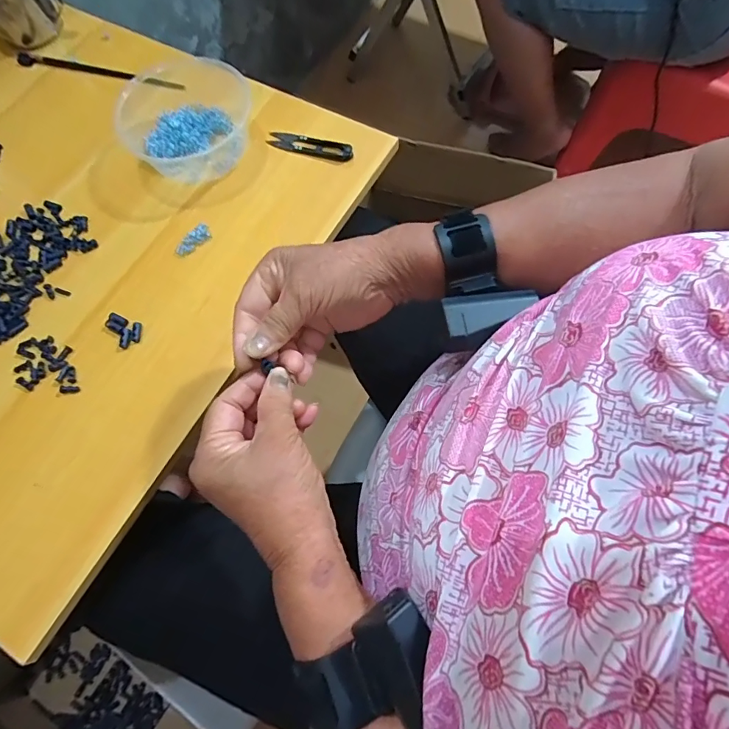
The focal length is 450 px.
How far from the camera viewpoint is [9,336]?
444 millimetres

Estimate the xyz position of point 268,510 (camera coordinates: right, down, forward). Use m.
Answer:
(-0.055, 0.084, 0.257)

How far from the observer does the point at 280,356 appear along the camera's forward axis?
12.44 inches

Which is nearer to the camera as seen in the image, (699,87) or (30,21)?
(30,21)

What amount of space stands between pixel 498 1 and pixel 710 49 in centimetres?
35.9

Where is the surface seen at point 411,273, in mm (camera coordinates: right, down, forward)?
(32, -62, 306)

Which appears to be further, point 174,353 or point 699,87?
point 699,87

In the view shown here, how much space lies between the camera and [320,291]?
11.71 inches

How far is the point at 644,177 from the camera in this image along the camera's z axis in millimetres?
281

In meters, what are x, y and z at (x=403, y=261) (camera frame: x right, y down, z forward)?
(0.026, -0.070, 0.301)

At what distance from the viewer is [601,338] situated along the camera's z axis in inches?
7.77

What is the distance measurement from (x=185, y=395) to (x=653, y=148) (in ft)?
3.380

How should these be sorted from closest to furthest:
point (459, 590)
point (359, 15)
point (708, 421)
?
point (708, 421) < point (459, 590) < point (359, 15)

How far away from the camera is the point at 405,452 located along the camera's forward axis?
0.307 metres

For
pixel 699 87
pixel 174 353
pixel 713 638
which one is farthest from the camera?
pixel 699 87

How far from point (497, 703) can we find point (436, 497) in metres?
0.096

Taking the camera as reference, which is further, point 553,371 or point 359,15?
point 359,15

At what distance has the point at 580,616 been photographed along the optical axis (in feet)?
0.504

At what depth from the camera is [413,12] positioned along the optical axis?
1369mm

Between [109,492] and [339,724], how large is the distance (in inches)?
11.20

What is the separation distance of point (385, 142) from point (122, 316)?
0.337 metres

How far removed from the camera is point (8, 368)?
0.432 m

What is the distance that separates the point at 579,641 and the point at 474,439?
0.346 ft
